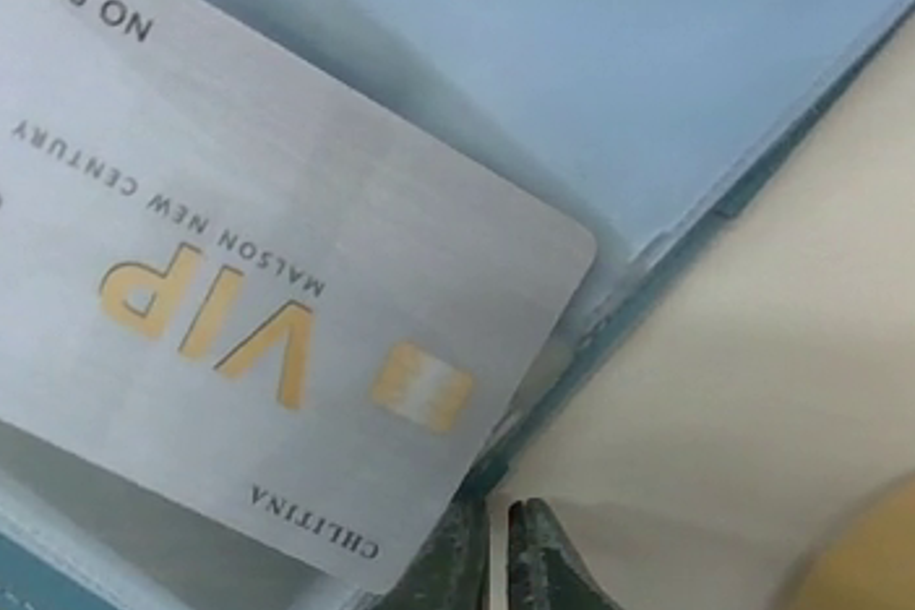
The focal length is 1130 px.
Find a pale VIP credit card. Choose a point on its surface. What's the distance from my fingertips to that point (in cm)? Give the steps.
Where the fingertips would meet: at (495, 519), depth: about 15.0 cm
Pale VIP credit card: at (95, 217), depth: about 12.7 cm
Forward = object depth - fingertip depth = 12.7 - 15.0 = -2.3 cm
Right of the fingertips: about -4.5 cm
Down from the fingertips: about -3.6 cm
Total distance = sqrt(forward^2 + right^2 + down^2) = sqrt((-2.3)^2 + (-4.5)^2 + (-3.6)^2) = 6.2 cm
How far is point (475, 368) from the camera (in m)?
0.14
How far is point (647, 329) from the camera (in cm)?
15.1
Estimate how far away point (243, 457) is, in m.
0.14
